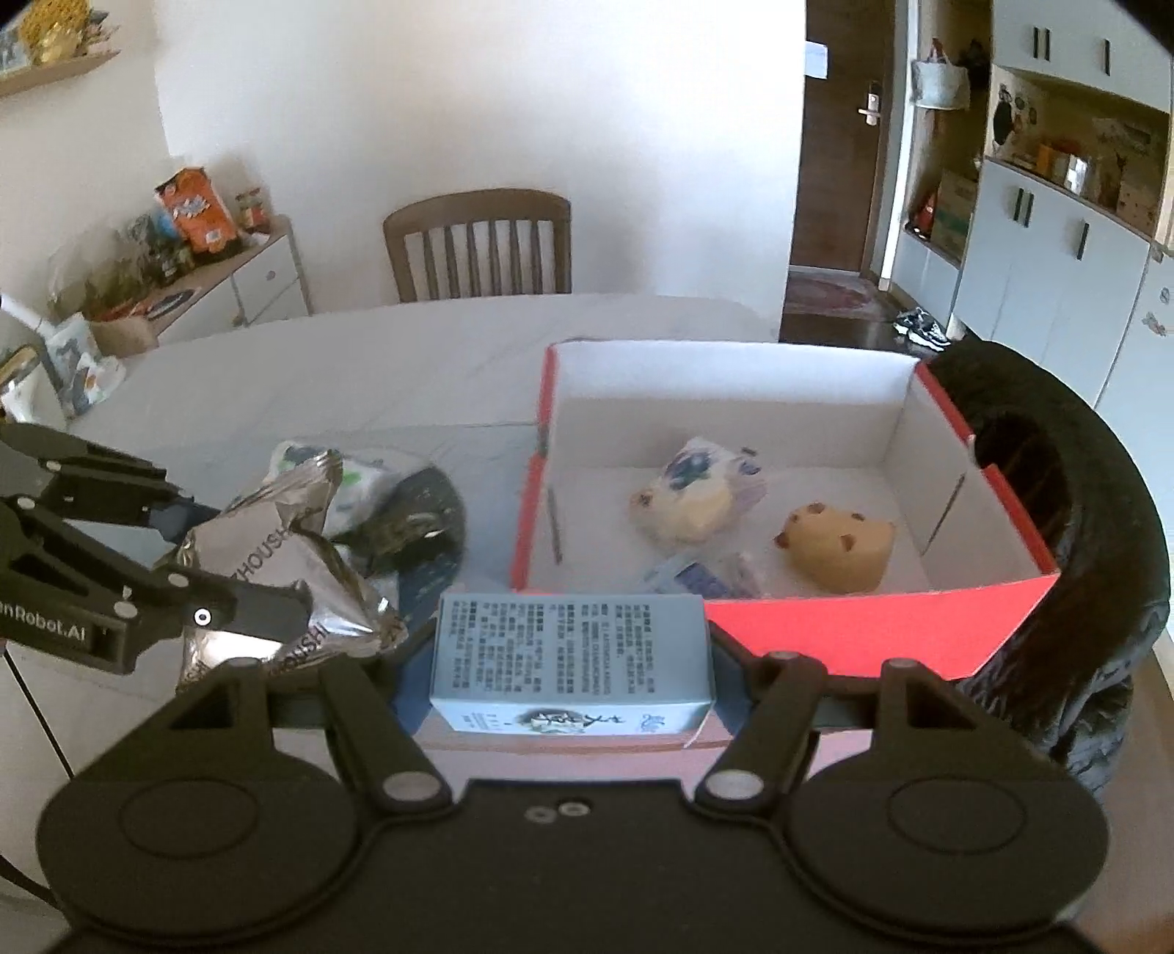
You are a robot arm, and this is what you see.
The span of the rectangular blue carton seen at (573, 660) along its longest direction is 5.9 centimetres.
